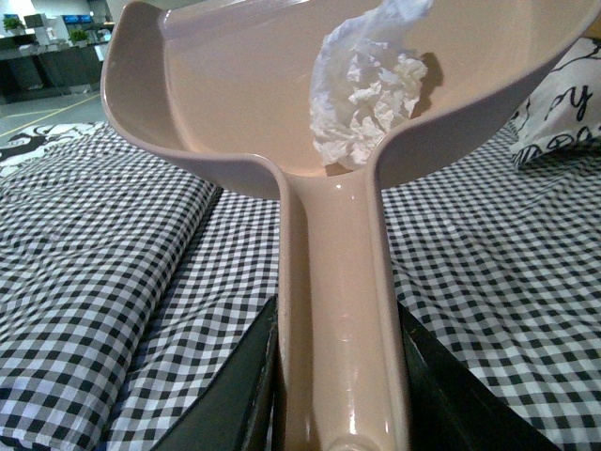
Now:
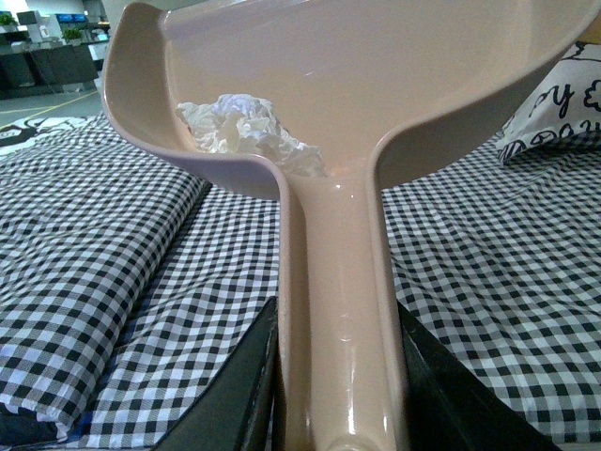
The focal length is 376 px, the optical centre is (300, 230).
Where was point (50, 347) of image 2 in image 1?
[62, 378]
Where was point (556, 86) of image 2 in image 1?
[573, 88]
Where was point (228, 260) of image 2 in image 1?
[239, 277]
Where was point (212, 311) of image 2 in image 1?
[224, 332]
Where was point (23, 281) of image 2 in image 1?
[35, 306]
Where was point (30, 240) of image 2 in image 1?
[41, 260]
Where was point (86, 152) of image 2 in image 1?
[95, 164]
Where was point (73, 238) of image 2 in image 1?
[83, 258]
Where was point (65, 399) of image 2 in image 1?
[79, 433]
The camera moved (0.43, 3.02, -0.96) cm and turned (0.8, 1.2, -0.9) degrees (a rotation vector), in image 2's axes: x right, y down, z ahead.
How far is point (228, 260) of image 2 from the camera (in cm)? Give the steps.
Same point in image 1: (239, 277)
Lens distortion: small
With the camera's turn undone = (239, 277) rotated by (-0.8, -1.2, 0.9) degrees = (230, 281)
Disparity in y = 281 - 260 = 21 px
Pixels from centre = 281 - 230 = 51 px
Depth = (focal length * move down - pixels from centre * move ahead) / disparity = (376 * 3.02 - 51 * (-0.96)) / 21 = (1135.52 - (-48.96)) / 21 = 1184.48 / 21 = 56.4 cm
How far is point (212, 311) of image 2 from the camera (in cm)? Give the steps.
Same point in image 1: (224, 332)
Lens distortion: small
With the camera's turn undone = (224, 332) rotated by (-0.8, -1.2, 0.9) degrees = (214, 337)
Disparity in y = 337 - 311 = 26 px
Pixels from centre = 337 - 230 = 107 px
Depth = (focal length * move down - pixels from centre * move ahead) / disparity = (376 * 3.02 - 107 * (-0.96)) / 26 = (1135.52 - (-102.72)) / 26 = 1238.24 / 26 = 47.6 cm
